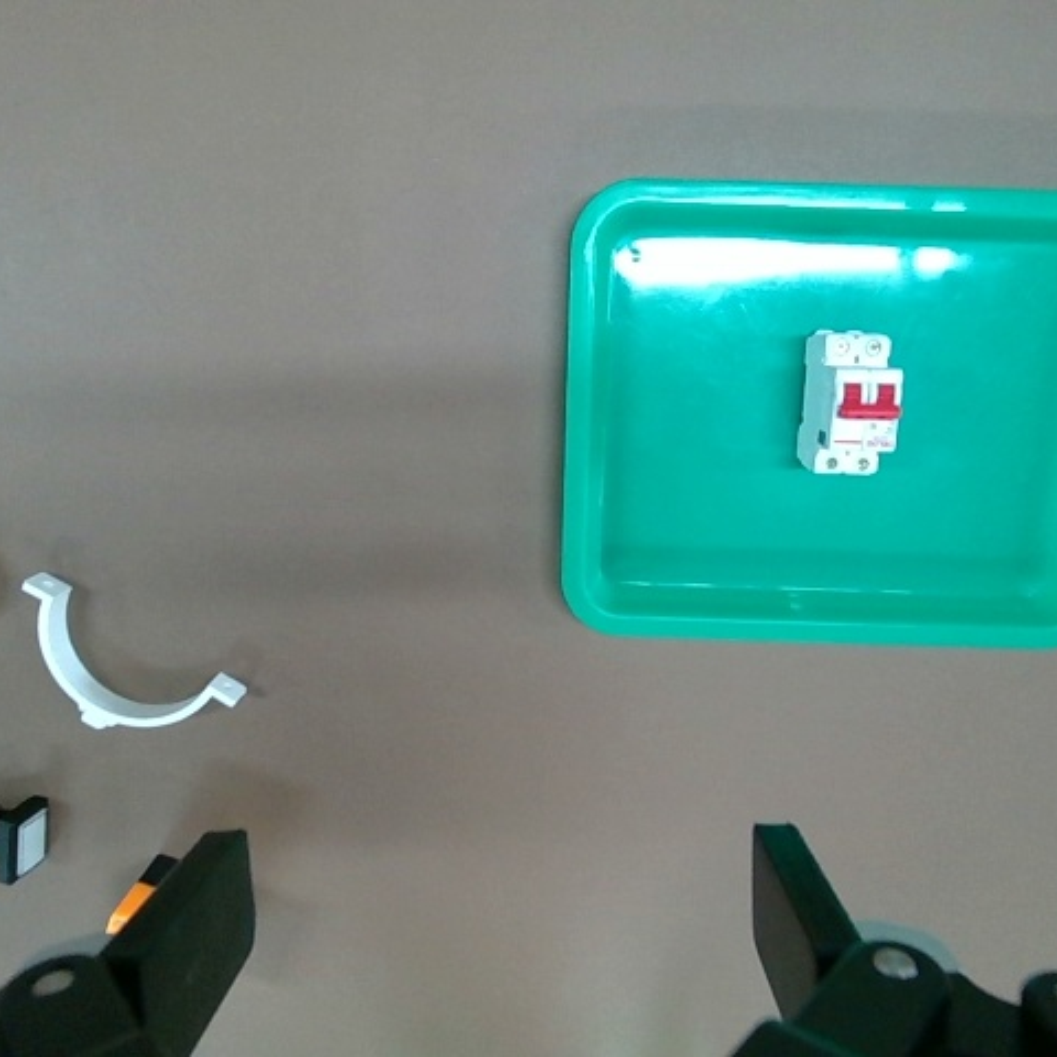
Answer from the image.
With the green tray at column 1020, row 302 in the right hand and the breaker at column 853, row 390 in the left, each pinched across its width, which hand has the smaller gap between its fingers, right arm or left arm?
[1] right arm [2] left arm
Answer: [2] left arm
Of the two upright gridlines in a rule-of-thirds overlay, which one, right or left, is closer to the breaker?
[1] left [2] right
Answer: [2] right
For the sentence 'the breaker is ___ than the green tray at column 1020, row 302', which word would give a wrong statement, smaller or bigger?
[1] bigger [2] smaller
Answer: [1] bigger
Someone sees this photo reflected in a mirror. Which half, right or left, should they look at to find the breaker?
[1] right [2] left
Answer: [2] left
